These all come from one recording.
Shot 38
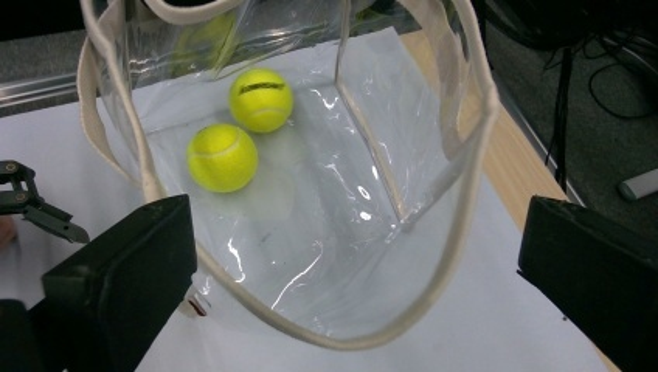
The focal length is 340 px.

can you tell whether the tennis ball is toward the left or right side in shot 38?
left

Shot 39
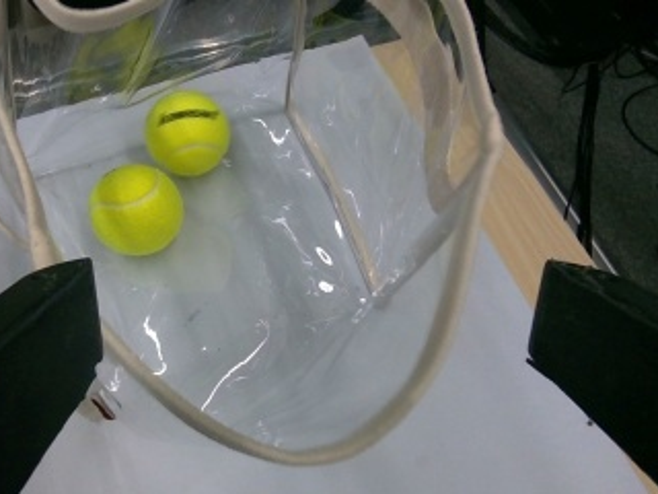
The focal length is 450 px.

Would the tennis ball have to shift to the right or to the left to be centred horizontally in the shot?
right

